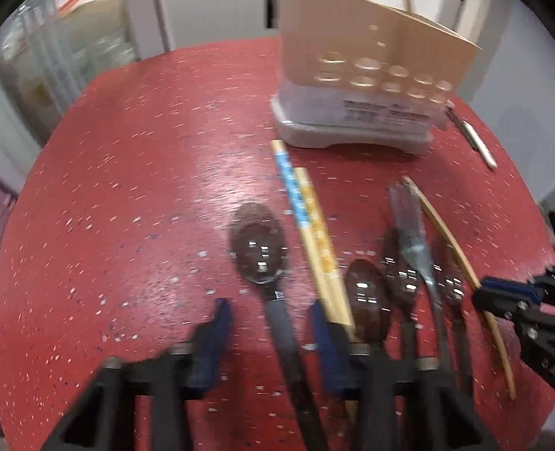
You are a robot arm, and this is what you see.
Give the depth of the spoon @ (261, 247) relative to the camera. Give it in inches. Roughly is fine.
about 6in
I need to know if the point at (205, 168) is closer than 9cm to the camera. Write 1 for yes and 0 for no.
0
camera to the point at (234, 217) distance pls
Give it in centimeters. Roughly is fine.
about 16cm
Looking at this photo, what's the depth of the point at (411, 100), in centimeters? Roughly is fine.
about 14cm
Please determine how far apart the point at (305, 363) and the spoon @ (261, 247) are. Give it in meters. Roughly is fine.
about 0.08m
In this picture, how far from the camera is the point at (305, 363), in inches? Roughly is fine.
about 5in
